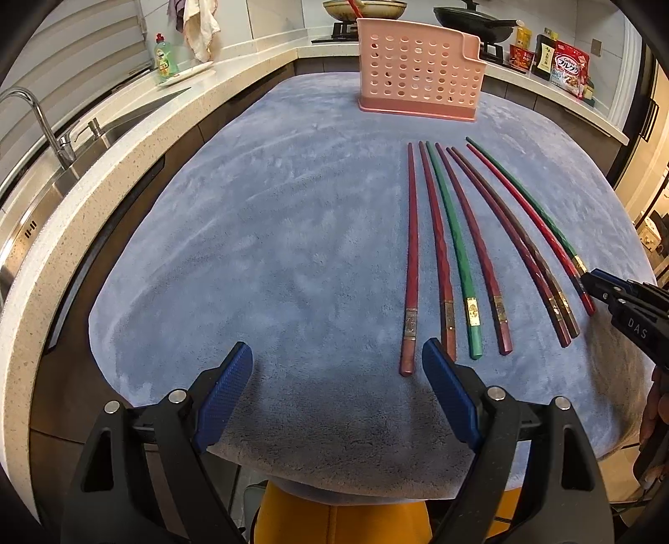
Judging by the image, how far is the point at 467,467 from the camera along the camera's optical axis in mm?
96

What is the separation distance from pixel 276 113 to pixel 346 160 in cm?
18.4

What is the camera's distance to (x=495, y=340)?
13.6cm

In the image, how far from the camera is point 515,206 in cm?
20.1

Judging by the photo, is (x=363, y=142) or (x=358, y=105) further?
(x=358, y=105)

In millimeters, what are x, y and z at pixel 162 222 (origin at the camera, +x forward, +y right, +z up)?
(209, -171, 49)

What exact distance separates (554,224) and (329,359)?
9.58 inches

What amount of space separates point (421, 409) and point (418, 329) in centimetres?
4.7

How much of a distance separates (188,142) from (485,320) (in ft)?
1.449

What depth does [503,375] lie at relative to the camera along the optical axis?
123 millimetres

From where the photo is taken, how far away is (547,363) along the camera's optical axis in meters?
0.122

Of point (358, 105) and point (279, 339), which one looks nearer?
point (279, 339)

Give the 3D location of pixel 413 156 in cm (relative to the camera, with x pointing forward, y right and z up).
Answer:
(24.3, 8.2, 12.1)

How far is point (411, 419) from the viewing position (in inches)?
4.58

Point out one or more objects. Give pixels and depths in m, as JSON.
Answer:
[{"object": "table", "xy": [293, 234], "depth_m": 0.187}]

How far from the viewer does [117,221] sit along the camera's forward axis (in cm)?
21.6

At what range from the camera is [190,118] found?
29.5 centimetres
